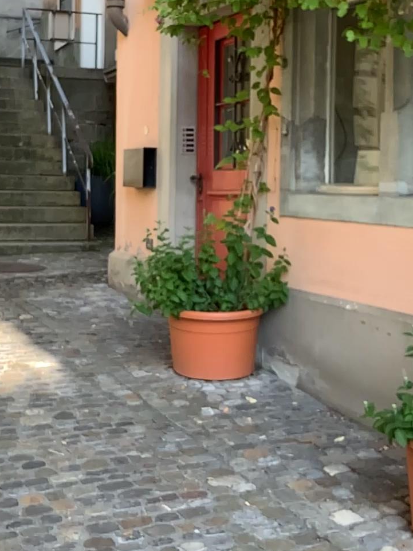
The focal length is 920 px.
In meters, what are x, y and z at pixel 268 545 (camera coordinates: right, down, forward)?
(0.19, 0.84, 2.99)

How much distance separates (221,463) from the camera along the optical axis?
3.63 m

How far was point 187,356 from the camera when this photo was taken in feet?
15.4

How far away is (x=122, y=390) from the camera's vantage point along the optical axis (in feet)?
14.7

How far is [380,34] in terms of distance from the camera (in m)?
3.58

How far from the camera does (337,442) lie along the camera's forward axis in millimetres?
3896

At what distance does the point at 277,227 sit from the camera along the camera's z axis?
4895 millimetres

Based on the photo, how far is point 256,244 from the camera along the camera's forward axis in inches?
183

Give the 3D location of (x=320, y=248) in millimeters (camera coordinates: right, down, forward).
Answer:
(553, -132, 4525)

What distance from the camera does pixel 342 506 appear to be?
3297 mm

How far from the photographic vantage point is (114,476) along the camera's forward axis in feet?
11.3
